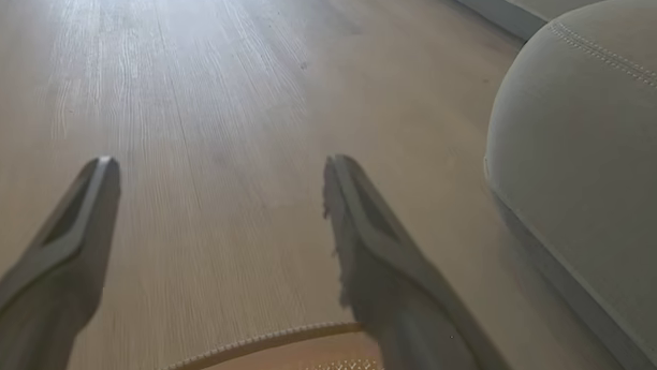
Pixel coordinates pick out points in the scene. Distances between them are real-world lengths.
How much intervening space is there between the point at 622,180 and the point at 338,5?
116.3 cm

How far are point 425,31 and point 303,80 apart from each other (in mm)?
397

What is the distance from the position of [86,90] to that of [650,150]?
1.08 meters

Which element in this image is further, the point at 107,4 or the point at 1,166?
the point at 107,4

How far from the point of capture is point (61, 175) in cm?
91.4

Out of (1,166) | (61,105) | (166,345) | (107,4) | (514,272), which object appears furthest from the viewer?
(107,4)

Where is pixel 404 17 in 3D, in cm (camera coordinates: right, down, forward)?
(20.8, -46.2, 147.1)

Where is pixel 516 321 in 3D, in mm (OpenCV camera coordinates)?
(226, 164, 723)

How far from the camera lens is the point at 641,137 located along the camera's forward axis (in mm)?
516

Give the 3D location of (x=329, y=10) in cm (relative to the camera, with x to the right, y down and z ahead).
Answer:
(0.4, -51.1, 152.5)

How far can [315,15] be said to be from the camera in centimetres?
148.8

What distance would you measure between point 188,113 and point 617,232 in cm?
79.6

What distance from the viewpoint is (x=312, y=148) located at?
0.99m

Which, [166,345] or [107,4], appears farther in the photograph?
[107,4]

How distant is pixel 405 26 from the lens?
1423mm

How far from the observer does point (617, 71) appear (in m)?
0.54

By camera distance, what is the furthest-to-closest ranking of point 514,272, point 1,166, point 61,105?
point 61,105
point 1,166
point 514,272

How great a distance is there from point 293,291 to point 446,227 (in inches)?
10.14

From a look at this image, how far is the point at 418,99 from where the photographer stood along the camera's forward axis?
113.7 cm

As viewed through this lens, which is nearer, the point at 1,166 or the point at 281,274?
the point at 281,274

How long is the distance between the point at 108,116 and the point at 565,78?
2.838ft

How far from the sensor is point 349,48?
1.32 meters

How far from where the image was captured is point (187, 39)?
4.531ft
